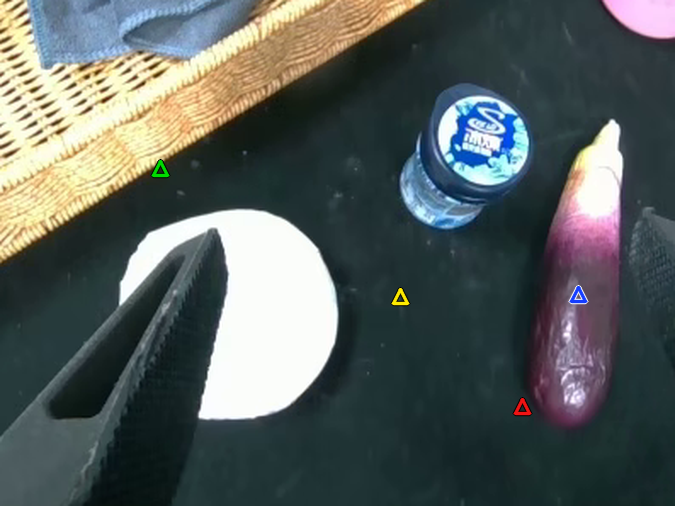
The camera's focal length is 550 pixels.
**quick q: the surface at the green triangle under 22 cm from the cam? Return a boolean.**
False

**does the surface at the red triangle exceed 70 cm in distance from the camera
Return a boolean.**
False

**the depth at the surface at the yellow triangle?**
29.4 cm

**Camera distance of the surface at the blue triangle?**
25.9 cm

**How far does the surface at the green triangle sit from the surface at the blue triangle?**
22.5 cm

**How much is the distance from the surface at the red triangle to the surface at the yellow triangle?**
8.9 cm

